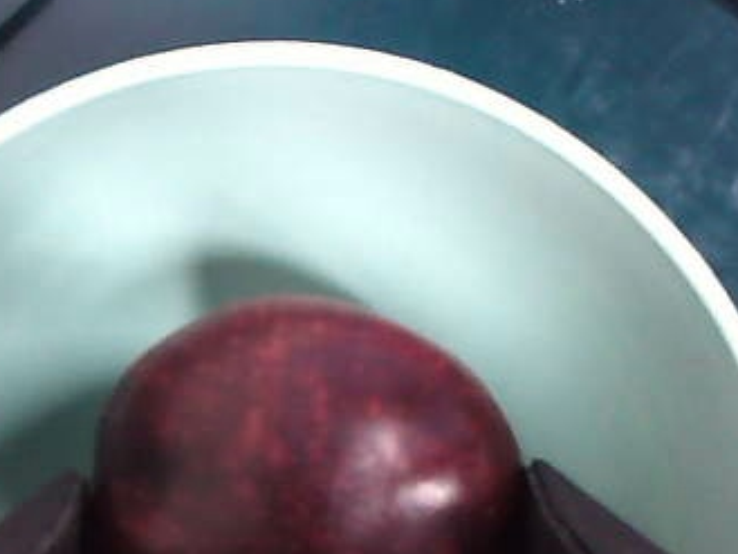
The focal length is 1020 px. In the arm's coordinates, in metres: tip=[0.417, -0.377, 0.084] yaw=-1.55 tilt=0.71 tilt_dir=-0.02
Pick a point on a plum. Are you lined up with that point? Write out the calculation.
Plum: at (303, 532)
Spot straight below the gripper: (316, 497)
Error right in the image ≈ -0.002 m
Error up in the image ≈ -0.005 m
Image right, in the arm's axes = (cos(yaw), sin(yaw)) = (cos(-1.55), sin(-1.55)) = (0.021, -1.000)
Image up, in the arm's axes = (-sin(yaw), cos(yaw)) = (1.000, 0.021)
Move = error right × image right + error up × image up = -0.002 × (0.021, -1.000) + (-0.005) × (1.000, 0.021) = (-0.005, 0.002) m
Goal = tip + move = (0.417, -0.377) + (-0.005, 0.002) = (0.412, -0.375) m
Length of the move = √((-0.005)² + 0.002²) = 0.005 m
Lined up (within 0.02 m)? 0.005 < 0.02, so yes
